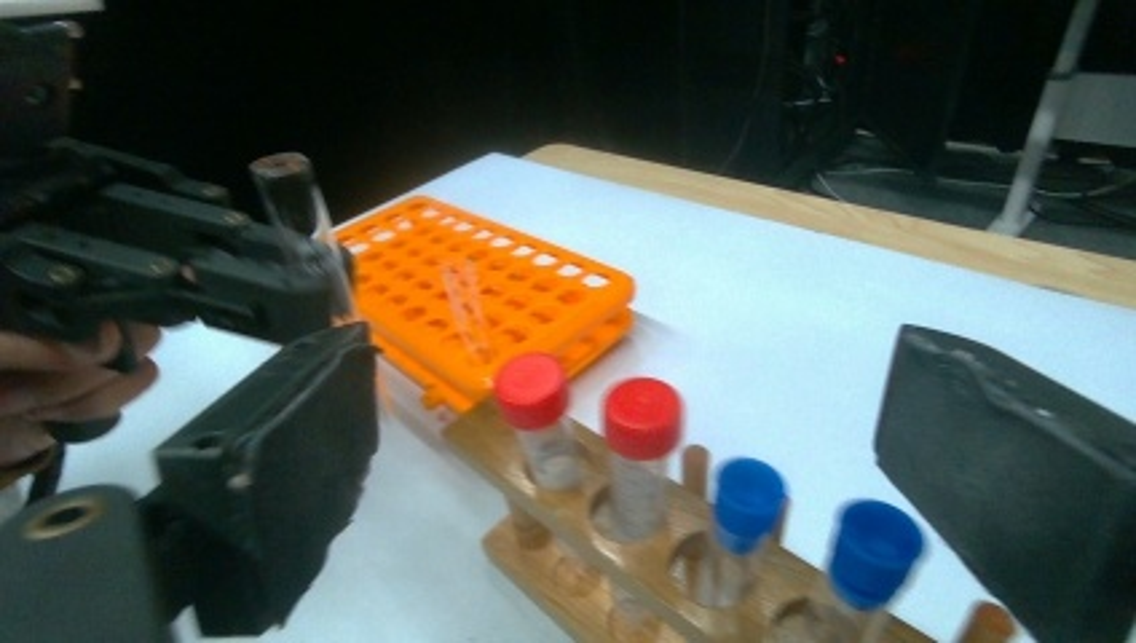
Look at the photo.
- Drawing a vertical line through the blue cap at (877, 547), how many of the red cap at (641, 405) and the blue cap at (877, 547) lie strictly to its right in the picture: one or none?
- none
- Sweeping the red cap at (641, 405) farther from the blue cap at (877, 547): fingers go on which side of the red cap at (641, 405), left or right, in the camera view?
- right
